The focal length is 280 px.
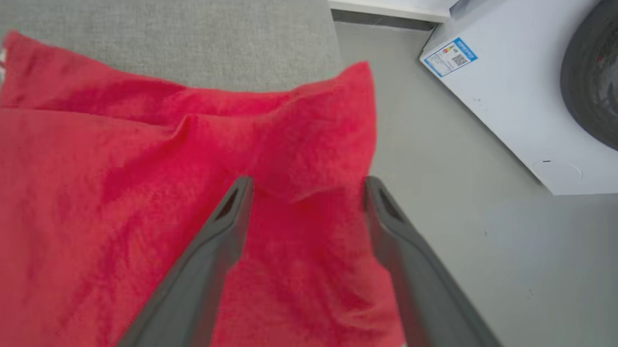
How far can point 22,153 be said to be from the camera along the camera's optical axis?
0.426ft

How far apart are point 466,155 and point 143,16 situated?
113.2cm

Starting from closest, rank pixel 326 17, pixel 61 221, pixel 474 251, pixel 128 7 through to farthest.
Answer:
pixel 61 221, pixel 128 7, pixel 326 17, pixel 474 251

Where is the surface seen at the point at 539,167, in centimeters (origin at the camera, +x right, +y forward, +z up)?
(93.2, 109.7, 2.3)

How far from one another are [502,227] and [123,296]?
1256mm

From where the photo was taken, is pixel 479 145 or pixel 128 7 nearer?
pixel 128 7

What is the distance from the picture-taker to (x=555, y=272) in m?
1.12

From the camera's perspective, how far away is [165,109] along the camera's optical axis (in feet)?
0.55

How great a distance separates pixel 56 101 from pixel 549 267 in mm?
1559

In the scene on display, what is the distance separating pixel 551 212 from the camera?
1.18 metres

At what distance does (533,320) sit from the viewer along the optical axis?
3.393ft

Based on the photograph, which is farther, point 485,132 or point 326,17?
point 485,132

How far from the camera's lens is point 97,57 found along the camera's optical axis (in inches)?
6.28

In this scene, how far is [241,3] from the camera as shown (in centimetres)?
21.3

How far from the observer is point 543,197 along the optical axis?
1172 millimetres

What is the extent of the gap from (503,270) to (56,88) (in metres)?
1.31

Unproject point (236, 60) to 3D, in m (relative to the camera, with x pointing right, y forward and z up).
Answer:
(-0.053, 0.198, 0.083)
